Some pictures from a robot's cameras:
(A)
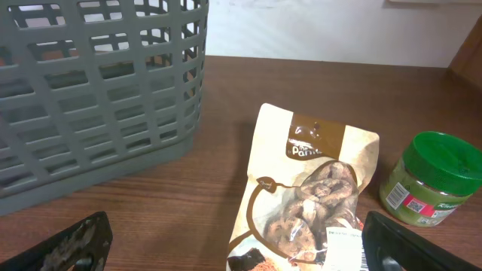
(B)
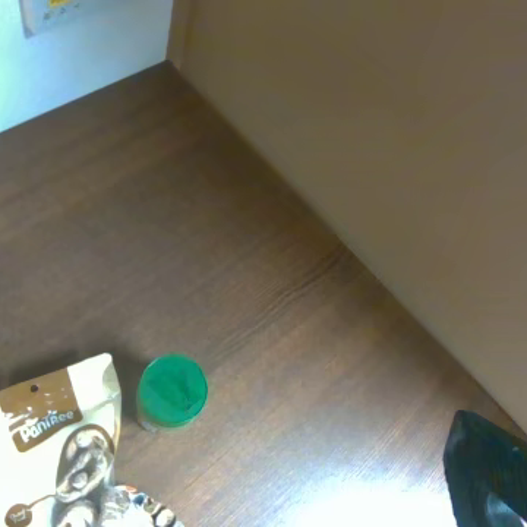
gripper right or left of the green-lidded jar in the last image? right
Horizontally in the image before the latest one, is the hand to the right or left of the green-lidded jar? left
